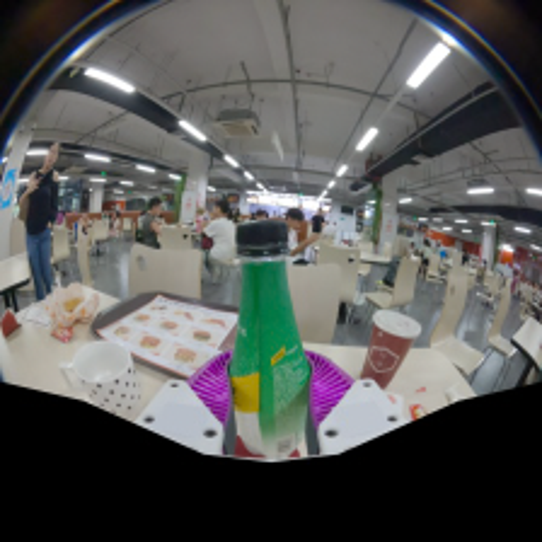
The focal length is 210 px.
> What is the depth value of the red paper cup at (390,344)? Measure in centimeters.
26.7
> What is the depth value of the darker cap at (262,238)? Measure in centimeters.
9.5
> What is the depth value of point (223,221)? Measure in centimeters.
250.2
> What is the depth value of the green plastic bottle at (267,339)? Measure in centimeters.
9.5
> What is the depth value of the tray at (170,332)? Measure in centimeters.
39.9
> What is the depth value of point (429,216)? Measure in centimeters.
569.3
